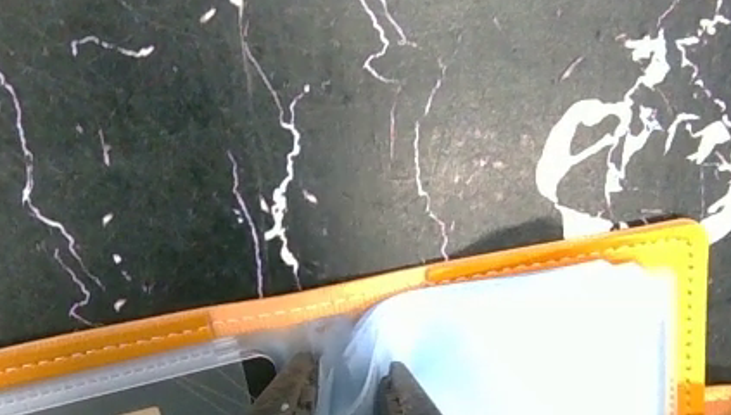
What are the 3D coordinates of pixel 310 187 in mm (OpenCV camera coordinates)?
(-10, -3, 139)

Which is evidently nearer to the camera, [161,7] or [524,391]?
[161,7]

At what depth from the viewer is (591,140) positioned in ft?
0.475

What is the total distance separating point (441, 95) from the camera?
0.138 meters

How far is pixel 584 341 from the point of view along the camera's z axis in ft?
0.493

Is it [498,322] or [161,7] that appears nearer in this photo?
[161,7]

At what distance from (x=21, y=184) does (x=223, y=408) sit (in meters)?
0.056

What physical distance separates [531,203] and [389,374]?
0.145 feet

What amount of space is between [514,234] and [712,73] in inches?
1.88

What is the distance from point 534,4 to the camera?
13.6 centimetres

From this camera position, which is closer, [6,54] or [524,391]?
[6,54]

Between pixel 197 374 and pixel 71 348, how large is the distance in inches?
0.94

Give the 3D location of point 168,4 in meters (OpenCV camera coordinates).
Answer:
(-0.032, -0.033, 0.126)

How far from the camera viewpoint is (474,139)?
141 mm

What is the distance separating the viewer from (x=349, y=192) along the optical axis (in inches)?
5.52

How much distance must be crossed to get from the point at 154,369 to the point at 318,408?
0.033 meters

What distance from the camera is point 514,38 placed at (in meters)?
0.137

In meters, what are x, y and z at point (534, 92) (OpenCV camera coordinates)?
(0.031, -0.021, 0.140)

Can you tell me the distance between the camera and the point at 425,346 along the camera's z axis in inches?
5.66

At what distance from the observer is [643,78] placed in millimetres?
143

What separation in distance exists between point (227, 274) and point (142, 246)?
0.053 feet
